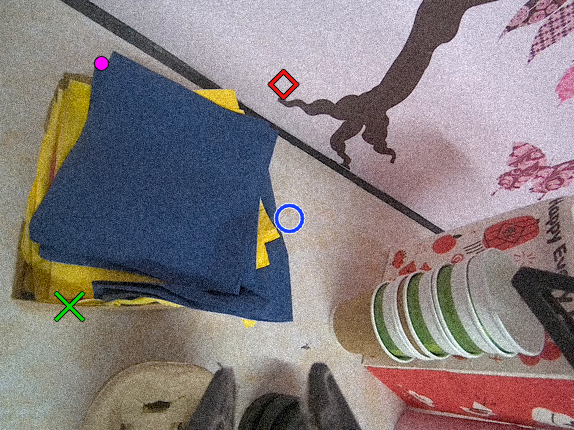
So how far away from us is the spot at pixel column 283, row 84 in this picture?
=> around 47.8 cm
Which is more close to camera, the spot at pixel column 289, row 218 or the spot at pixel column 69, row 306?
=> the spot at pixel column 69, row 306
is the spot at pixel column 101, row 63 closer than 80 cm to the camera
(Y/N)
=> Y
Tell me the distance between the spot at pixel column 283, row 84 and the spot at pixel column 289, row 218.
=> around 20.1 cm
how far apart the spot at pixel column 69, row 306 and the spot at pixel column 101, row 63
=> around 28.9 cm
